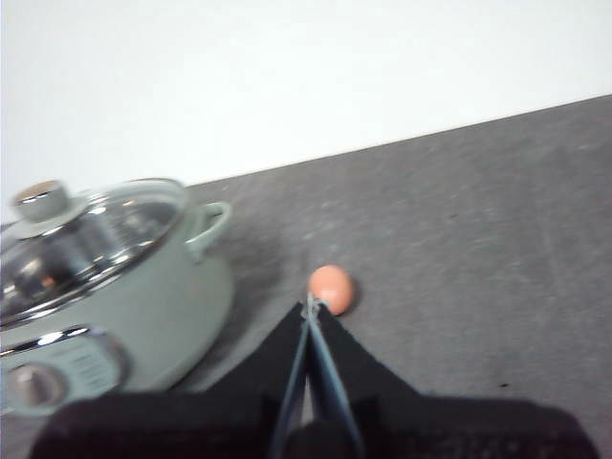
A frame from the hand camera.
In camera coordinates, the pot seen at 125,297 has a depth of 13.3 in.
Measured from the camera, the egg seen at 332,288 is 16.2 in away.
The point at 300,60 lies at roughly 28.4 in from the camera.
The z-distance from the camera to the point at 508,246 is 17.3 in.
Measured point to point, the pot seen at 125,297 and the point at 549,293 are 13.8 in apart.
Weighing the point at 549,293 against the point at 141,20 for camera distance, the nearer is the point at 549,293.
